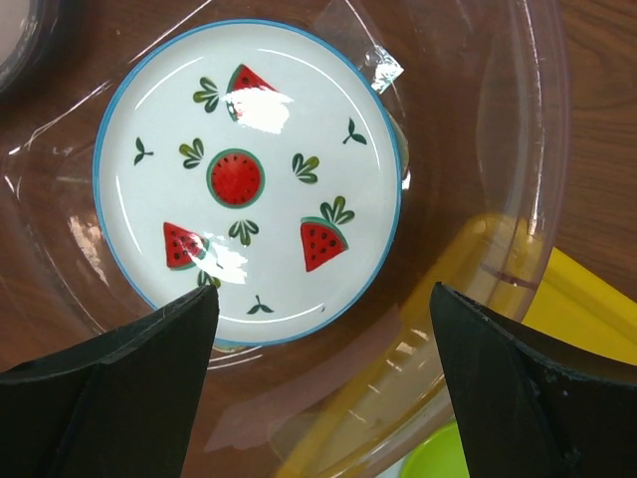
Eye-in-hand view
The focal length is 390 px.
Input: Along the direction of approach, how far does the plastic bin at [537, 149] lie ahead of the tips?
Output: roughly 0.144 metres
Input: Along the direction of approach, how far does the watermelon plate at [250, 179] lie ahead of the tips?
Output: roughly 0.118 metres
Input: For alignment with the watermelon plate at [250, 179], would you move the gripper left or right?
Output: left
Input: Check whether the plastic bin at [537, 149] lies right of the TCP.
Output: yep
